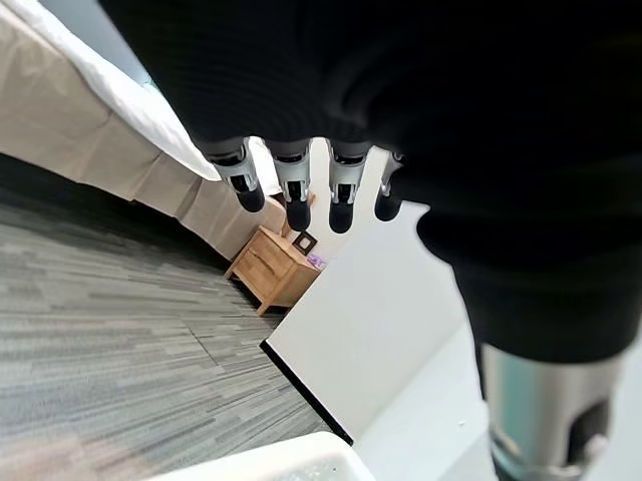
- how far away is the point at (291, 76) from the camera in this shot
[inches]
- 2.6 inches.
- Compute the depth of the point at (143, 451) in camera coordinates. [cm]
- 68.0 centimeters.
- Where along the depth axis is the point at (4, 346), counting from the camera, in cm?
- 63.6 centimeters.
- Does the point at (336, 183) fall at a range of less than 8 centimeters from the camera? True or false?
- False.
